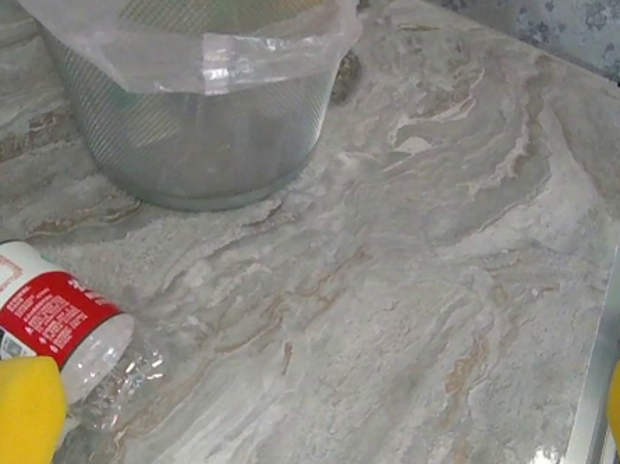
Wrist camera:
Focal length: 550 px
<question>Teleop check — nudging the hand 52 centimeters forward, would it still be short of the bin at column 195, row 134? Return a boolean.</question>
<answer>False</answer>
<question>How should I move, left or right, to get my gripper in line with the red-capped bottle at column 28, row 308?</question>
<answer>Left</answer>
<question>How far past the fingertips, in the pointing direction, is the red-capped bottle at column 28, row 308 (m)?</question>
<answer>0.181 meters</answer>
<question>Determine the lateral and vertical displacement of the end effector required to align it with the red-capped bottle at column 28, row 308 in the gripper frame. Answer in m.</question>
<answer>Left: 0.176 meters and down: 0.129 meters</answer>
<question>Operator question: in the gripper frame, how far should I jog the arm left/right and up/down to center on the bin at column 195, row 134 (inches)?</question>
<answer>Left: 3.5 inches and down: 2.1 inches</answer>
